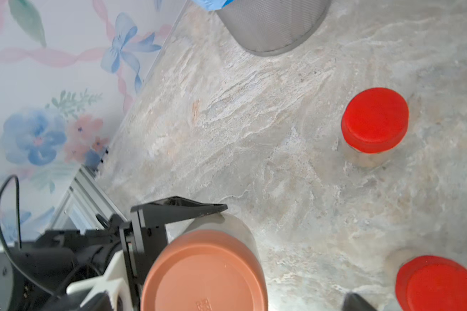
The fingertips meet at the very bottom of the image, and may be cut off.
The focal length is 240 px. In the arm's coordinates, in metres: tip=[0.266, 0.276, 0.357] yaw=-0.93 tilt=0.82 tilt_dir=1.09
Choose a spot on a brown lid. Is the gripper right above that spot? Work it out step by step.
Brown lid: pixel (203, 301)
Going straight down, the gripper lands at: (319, 254)
Gap right in the image ~ -0.041 m
Gap up in the image ~ -0.012 m
Image right, in the arm's axes = (cos(yaw), sin(yaw)) = (cos(-0.93), sin(-0.93)) = (0.598, -0.802)
Image up, in the arm's axes = (-sin(yaw), cos(yaw)) = (0.802, 0.598)
Move = gap right * image right + gap up * image up = -0.041 * (0.598, -0.802) + (-0.012) * (0.802, 0.598) = (-0.034, 0.026) m
Target = tip + move = (0.266, 0.276) + (-0.034, 0.026) = (0.232, 0.302) m
Length of the move = sqrt((-0.034)**2 + 0.026**2) = 0.043 m
Lined up (within 0.02 m)? 0.043 >= 0.02, so no
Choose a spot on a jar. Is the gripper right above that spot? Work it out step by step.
Jar: pixel (375, 121)
Going straight down, the gripper lands at: (319, 254)
Gap right in the image ~ 0.086 m
Gap up in the image ~ 0.148 m
Image right, in the arm's axes = (cos(yaw), sin(yaw)) = (cos(-0.93), sin(-0.93)) = (0.598, -0.802)
Image up, in the arm's axes = (-sin(yaw), cos(yaw)) = (0.802, 0.598)
Move = gap right * image right + gap up * image up = 0.086 * (0.598, -0.802) + 0.148 * (0.802, 0.598) = (0.170, 0.020) m
Target = tip + move = (0.266, 0.276) + (0.170, 0.020) = (0.436, 0.296) m
Length of the move = sqrt(0.170**2 + 0.020**2) = 0.171 m
Lined up (within 0.02 m)? 0.171 >= 0.02, so no
